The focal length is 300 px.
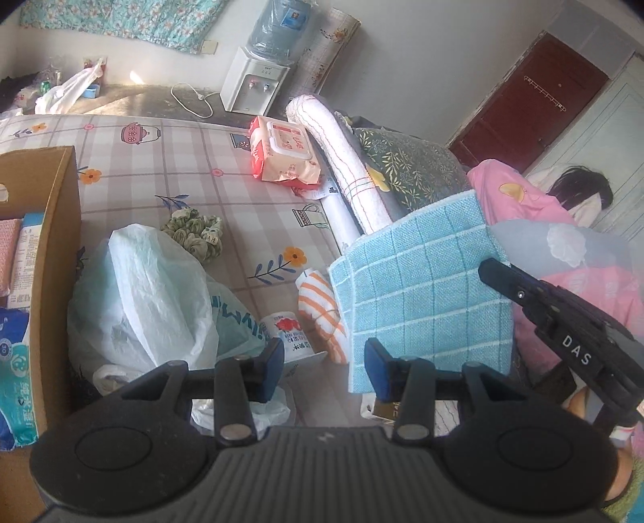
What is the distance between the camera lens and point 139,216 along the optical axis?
12.85 inches

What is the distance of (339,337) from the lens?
12.92 inches

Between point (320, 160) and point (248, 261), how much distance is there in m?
0.273

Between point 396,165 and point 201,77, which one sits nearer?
point 396,165

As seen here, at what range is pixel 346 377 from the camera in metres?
0.346

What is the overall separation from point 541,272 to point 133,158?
0.733 meters

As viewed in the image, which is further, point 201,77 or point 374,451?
point 201,77

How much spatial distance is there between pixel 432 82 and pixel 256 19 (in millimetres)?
1366

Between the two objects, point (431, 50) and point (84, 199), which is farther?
point (431, 50)

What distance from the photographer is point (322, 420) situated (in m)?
0.302

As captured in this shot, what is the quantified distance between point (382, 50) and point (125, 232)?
1977mm

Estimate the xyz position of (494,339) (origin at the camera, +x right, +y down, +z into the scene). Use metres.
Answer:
(0.126, 0.049, 0.194)

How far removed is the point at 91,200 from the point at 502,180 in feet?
2.918

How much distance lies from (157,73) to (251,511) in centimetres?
188.8

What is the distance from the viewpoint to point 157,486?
0.039 m

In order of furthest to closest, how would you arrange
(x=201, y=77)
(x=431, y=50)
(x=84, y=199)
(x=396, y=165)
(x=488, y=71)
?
(x=488, y=71) → (x=431, y=50) → (x=201, y=77) → (x=396, y=165) → (x=84, y=199)

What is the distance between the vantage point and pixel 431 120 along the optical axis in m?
2.180

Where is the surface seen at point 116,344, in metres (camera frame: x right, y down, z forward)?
(-0.149, 0.050, 0.171)

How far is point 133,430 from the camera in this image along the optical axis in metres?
0.052

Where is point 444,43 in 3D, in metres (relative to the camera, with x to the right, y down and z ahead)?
(0.842, -1.631, 1.527)

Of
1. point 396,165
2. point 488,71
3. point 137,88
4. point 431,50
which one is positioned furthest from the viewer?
point 488,71

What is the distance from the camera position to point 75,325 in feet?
0.566

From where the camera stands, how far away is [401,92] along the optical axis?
185.0 cm
